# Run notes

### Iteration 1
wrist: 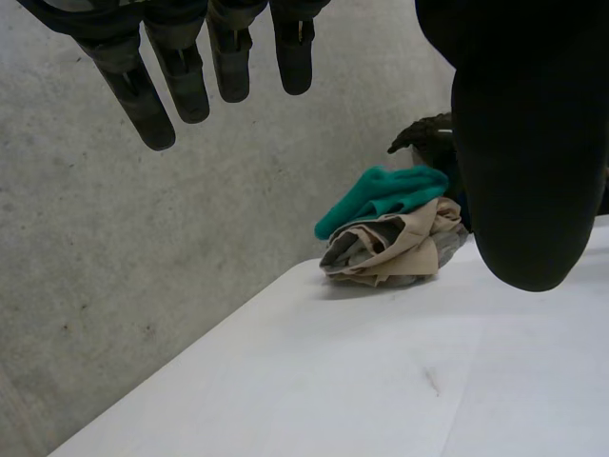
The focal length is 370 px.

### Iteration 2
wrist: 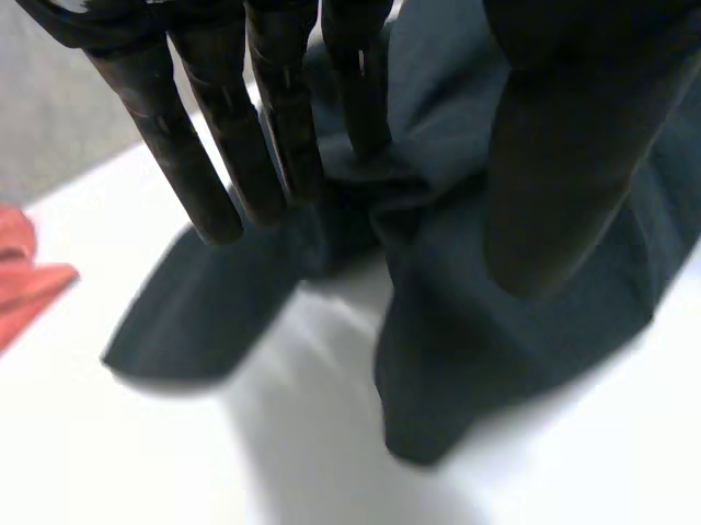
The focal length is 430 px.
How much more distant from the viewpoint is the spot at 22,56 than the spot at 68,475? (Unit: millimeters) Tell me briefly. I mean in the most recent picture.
Roughly 373 millimeters farther from the camera.
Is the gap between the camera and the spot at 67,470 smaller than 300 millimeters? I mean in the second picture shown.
yes
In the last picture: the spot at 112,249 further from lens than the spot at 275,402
yes
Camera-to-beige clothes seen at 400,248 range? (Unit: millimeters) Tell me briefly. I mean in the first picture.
It's roughly 586 millimeters from the lens.
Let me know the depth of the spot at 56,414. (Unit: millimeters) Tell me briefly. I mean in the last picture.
It's 248 millimeters away.
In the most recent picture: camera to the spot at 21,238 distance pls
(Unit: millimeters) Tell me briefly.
Depth: 476 millimeters.
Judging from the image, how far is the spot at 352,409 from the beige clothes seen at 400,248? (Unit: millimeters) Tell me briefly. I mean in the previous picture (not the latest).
Roughly 274 millimeters in a straight line.
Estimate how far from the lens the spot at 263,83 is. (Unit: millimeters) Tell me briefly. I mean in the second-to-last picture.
Looks like 1017 millimeters.
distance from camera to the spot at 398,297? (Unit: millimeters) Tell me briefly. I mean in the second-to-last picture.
It's 590 millimeters away.
